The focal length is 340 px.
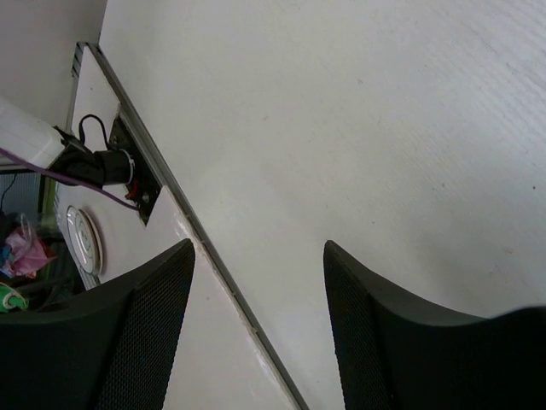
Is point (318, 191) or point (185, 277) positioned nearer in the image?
point (185, 277)

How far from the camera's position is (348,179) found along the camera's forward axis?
0.322 metres

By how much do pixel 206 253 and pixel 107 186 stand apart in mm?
350

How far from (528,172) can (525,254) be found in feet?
0.189

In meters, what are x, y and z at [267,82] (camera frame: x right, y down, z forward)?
(-0.006, -0.142, 0.372)

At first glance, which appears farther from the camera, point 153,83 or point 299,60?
point 153,83

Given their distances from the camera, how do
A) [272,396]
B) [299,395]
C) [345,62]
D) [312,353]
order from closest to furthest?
[345,62], [312,353], [299,395], [272,396]

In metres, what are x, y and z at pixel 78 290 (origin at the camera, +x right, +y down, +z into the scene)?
(-1.800, 0.746, 3.067)

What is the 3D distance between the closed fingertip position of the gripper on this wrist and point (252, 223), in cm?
27.9

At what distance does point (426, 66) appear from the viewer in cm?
25.8

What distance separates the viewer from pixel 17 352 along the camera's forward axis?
0.161 ft

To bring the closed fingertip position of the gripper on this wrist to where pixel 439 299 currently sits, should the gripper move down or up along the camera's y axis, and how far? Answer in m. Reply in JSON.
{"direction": "down", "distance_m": 0.058}

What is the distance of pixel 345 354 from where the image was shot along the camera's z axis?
0.105 meters

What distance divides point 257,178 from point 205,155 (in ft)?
0.351

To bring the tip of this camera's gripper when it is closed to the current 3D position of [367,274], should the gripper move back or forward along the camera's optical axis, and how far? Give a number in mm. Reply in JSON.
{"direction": "back", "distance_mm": 47}

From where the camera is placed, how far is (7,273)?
7.085ft

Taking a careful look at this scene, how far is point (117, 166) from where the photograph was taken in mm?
574

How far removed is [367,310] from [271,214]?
32.1cm

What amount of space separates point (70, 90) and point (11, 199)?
203.2 cm

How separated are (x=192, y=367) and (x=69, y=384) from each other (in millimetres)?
592

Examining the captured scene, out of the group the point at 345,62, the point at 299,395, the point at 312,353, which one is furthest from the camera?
the point at 299,395

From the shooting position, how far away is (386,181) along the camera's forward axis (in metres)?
0.296

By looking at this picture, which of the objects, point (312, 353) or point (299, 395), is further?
point (299, 395)

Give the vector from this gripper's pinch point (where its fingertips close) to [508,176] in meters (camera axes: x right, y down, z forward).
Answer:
(0.172, -0.040, 0.084)

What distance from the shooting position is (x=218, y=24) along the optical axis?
411 millimetres

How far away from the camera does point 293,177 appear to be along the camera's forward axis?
0.368 metres

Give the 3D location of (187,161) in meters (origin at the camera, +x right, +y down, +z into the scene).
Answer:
(-0.130, -0.073, 0.507)
